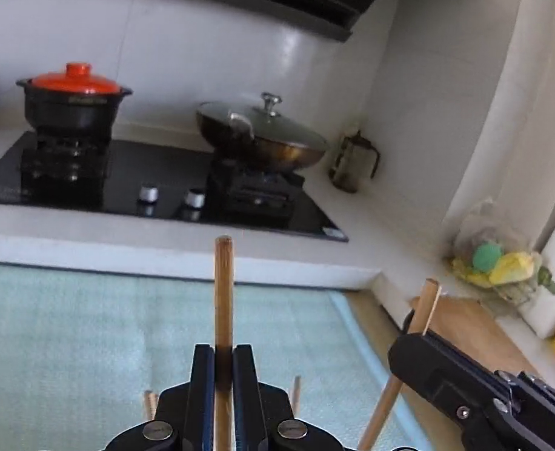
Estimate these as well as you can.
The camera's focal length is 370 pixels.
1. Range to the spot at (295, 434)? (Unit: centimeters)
Approximately 7.2 cm.
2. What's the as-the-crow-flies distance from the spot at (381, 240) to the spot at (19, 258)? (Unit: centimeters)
Estimated: 75.0 cm.
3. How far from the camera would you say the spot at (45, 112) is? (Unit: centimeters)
Depth: 58.8 cm.
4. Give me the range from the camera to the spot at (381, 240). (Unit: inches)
Somewhere near 34.3 in.
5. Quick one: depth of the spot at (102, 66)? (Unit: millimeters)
It's about 864 mm away.
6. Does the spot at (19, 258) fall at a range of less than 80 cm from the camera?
yes
